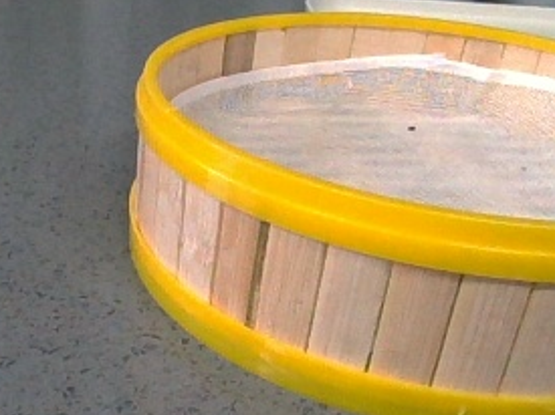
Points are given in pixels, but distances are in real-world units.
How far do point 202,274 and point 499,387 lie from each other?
91mm

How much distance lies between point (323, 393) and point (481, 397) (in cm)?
4.3

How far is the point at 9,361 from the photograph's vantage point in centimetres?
23.6

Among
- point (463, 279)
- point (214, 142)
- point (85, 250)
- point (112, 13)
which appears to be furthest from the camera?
point (112, 13)

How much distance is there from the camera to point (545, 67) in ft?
1.304

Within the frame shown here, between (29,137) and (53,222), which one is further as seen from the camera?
(29,137)

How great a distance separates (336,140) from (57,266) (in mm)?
136

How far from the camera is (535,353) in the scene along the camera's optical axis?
0.229m

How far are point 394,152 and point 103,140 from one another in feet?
0.479

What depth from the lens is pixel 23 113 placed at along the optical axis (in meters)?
0.429

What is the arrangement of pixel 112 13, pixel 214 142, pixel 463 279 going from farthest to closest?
pixel 112 13, pixel 214 142, pixel 463 279

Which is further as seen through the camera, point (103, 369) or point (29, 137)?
point (29, 137)

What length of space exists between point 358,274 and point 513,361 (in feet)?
0.160

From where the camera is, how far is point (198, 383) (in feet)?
0.789

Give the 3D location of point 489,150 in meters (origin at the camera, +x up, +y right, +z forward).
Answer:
(0.023, 0.089, 0.370)

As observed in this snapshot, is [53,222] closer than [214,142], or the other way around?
[214,142]

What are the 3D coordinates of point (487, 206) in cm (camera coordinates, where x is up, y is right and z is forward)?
(-0.1, 7.6, 31.6)

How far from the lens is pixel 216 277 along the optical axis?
249 millimetres

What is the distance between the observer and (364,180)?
0.324 meters

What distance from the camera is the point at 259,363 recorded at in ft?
0.803

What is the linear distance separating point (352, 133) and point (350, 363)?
15.6 cm

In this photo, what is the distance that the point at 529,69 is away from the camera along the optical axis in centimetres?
40.2

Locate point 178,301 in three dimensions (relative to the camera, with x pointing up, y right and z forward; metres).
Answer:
(-0.031, -0.032, 0.263)
